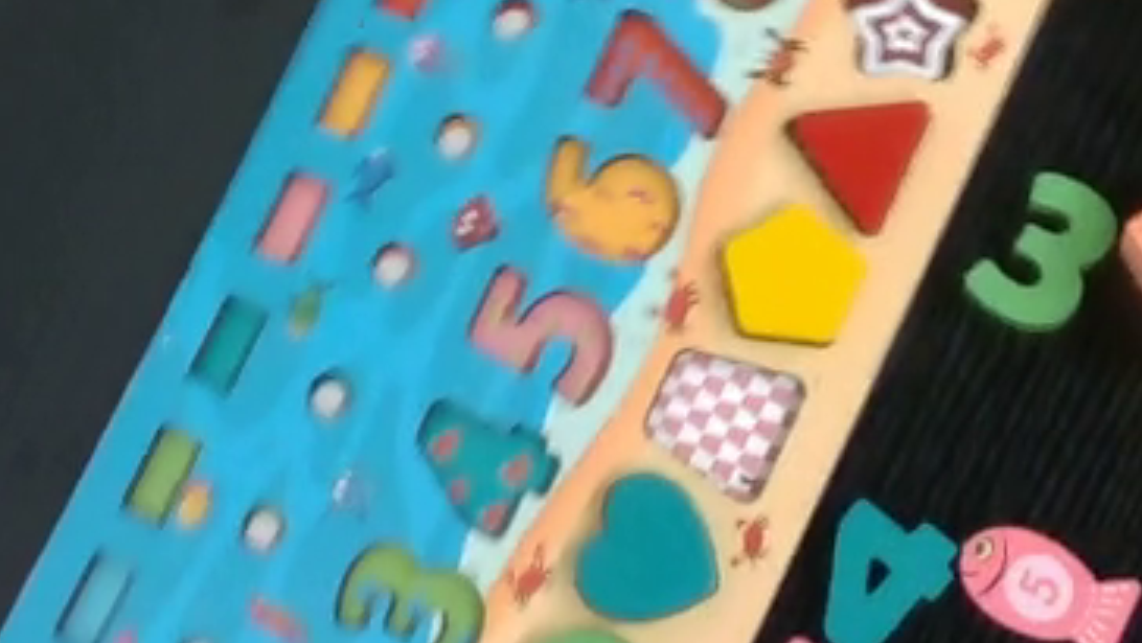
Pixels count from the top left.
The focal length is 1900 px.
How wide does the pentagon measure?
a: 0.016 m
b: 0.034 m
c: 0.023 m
b: 0.034 m
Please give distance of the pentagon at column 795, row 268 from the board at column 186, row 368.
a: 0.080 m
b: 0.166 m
b: 0.166 m
